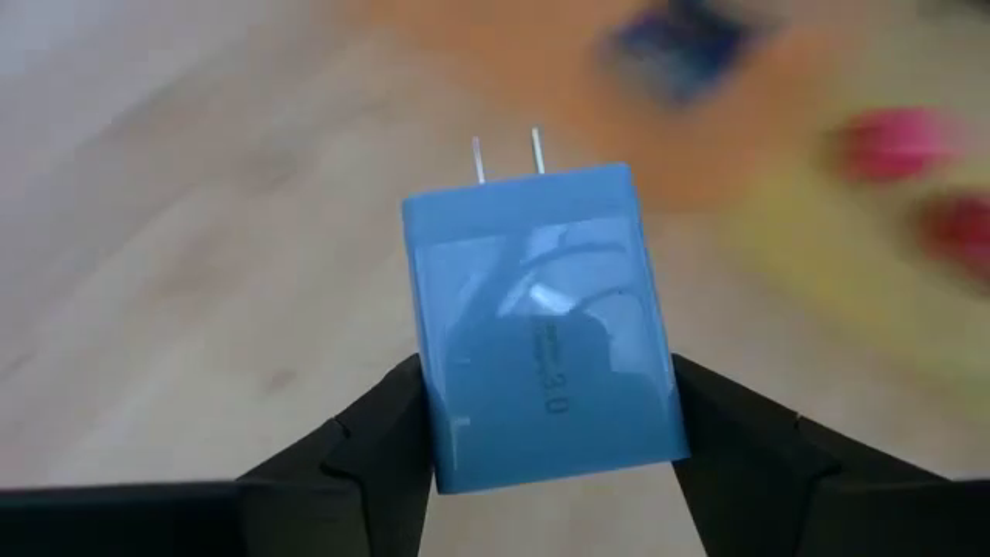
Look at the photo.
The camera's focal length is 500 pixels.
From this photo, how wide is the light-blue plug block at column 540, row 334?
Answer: roughly 1.7 in
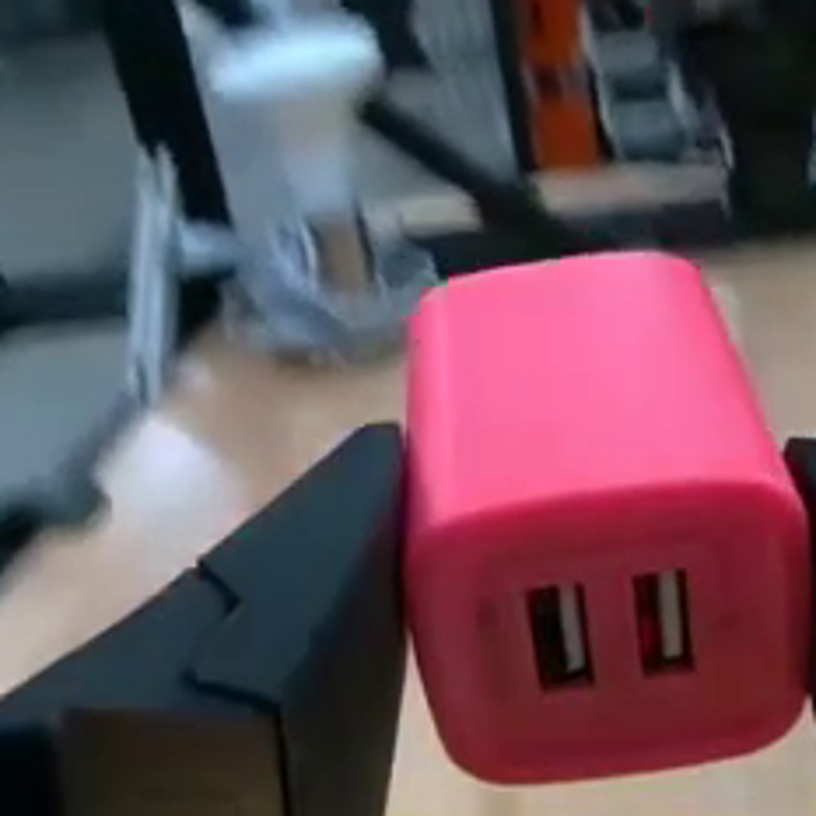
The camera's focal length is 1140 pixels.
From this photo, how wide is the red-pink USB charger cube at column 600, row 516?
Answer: roughly 1.1 in
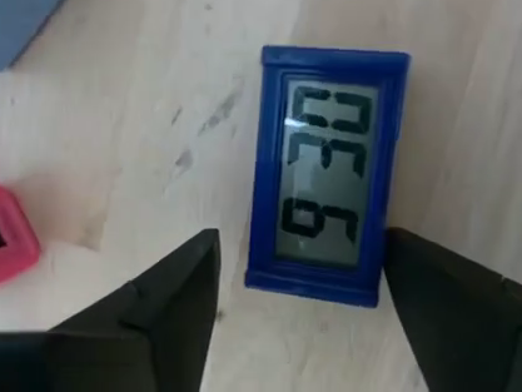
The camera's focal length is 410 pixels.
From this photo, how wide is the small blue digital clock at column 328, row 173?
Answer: roughly 1.3 in
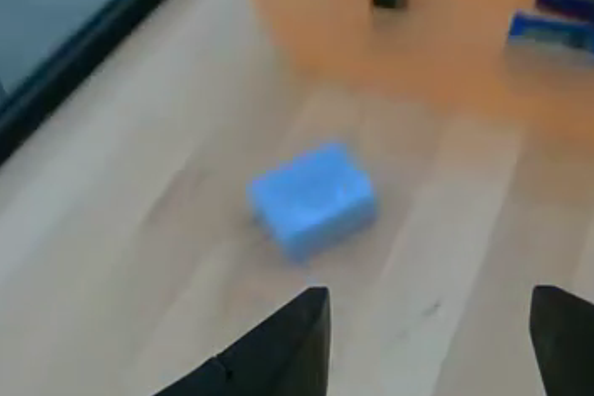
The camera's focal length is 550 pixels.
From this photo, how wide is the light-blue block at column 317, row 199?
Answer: roughly 2.4 in
